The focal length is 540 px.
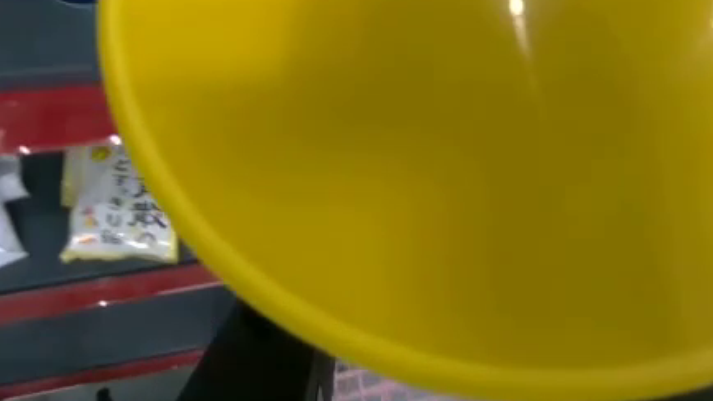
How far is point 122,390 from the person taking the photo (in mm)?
1117

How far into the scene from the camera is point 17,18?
1.136ft

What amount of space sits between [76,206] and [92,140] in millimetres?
399

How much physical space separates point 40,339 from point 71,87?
878 millimetres

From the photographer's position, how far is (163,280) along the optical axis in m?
0.728

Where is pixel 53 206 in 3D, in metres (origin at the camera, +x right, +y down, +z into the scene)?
(-0.389, 0.008, 0.734)

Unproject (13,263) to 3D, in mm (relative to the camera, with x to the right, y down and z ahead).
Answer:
(-418, 78, 702)

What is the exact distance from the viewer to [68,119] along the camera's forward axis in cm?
34.9

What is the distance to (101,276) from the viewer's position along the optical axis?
2.325 ft

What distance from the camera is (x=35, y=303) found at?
71.4cm

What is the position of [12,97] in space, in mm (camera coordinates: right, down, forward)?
(-199, -60, 332)

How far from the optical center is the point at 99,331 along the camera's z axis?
1.054 meters

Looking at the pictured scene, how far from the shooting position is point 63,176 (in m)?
0.746

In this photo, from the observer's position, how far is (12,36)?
34.1 centimetres
